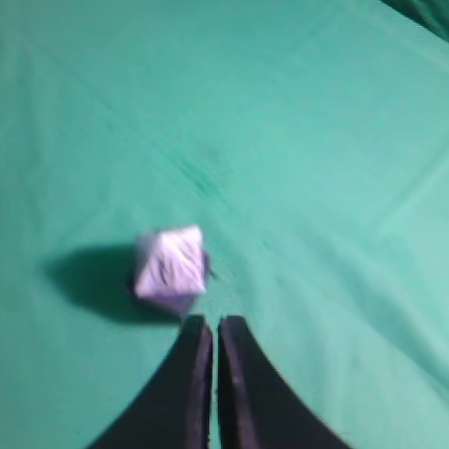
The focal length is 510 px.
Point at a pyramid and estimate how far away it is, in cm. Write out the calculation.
Position in the image: (172, 265)
Edge pixels: (136, 265), (207, 273)
Size in pixels = sqrt((207 - 136)**2 + (273 - 265)**2) = 71 px
Actual size ~ 6.3 cm
Depth = focal length * actual size / size in pixels = 510 * 6.3 / 71 = 45.3 cm
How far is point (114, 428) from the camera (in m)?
0.073
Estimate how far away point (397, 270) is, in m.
0.520
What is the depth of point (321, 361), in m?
0.483
